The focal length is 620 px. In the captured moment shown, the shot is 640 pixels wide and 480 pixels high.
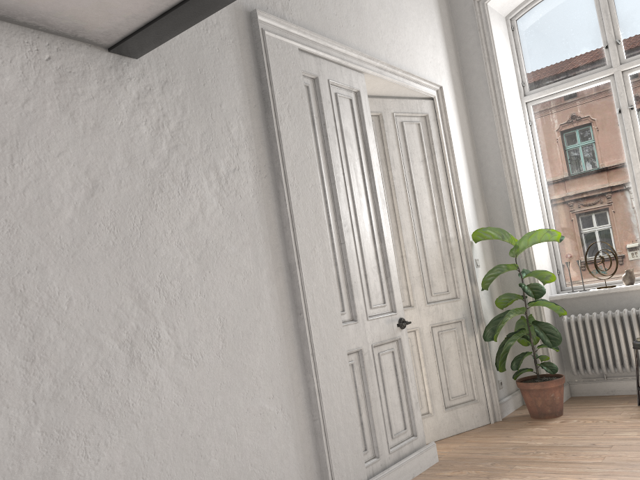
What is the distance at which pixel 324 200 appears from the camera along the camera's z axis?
12.7 ft

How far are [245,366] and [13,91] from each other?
1.57 meters

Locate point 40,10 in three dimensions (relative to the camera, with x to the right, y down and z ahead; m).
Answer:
(-1.05, -0.86, 2.35)

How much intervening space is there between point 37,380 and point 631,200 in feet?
16.9

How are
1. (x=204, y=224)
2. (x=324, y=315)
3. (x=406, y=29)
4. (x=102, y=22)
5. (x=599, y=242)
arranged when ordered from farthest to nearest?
1. (x=599, y=242)
2. (x=406, y=29)
3. (x=324, y=315)
4. (x=204, y=224)
5. (x=102, y=22)

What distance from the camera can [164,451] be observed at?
258cm

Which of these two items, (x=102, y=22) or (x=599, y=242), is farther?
(x=599, y=242)

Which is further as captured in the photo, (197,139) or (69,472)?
(197,139)

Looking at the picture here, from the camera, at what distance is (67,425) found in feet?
7.47

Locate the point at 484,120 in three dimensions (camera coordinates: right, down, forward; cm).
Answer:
(156, -113, 586)

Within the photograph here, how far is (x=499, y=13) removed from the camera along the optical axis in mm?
6070

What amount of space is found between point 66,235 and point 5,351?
496 millimetres

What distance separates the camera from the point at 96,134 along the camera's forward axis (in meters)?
2.62

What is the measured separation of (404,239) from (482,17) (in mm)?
2409

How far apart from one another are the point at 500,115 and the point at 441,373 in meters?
2.47

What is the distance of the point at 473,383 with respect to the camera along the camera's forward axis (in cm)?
510

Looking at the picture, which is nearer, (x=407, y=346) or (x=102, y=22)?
(x=102, y=22)

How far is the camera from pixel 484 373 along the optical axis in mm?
5140

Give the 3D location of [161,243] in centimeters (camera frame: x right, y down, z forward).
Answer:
(-71, 2, 278)

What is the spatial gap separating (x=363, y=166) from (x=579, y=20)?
9.94 ft

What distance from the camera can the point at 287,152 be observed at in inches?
143

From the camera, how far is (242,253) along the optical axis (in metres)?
3.17

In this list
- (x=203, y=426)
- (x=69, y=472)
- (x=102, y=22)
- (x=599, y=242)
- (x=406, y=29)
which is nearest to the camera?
(x=69, y=472)
